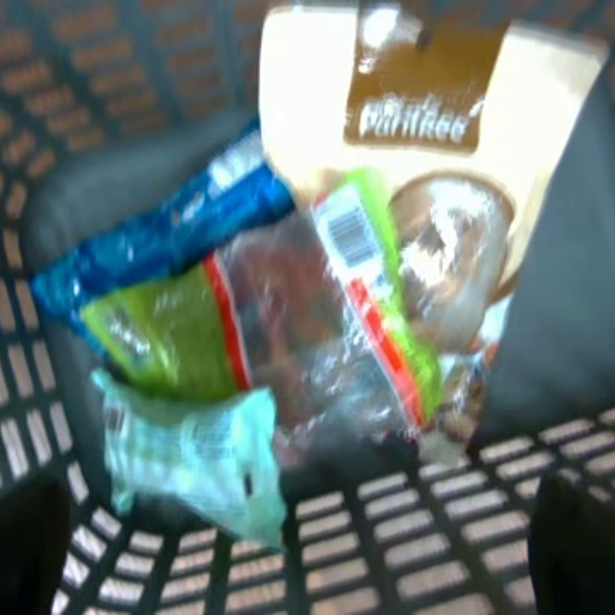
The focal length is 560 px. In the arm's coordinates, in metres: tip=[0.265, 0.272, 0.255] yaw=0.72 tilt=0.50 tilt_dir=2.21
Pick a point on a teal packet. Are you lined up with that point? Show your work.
Teal packet: pixel (188, 450)
Where the gripper would land: (273, 397)
Error right in the image ≈ -0.040 m
Error up in the image ≈ -0.024 m
Image right, in the arm's axes = (cos(yaw), sin(yaw)) = (cos(0.72), sin(0.72)) = (0.752, 0.659)
Image up, in the arm's axes = (-sin(yaw), cos(yaw)) = (-0.659, 0.752)
Move = error right · image right + error up · image up = -0.040 · (0.752, 0.659) + (-0.024) · (-0.659, 0.752) = (-0.014, -0.044) m
Goal = tip + move = (0.265, 0.272) + (-0.014, -0.044) = (0.251, 0.228) m
Distance to move = √((-0.014)² + (-0.044)²) = 0.046 m
Lined up (within 0.02 m)? 0.046 ≥ 0.02, so no
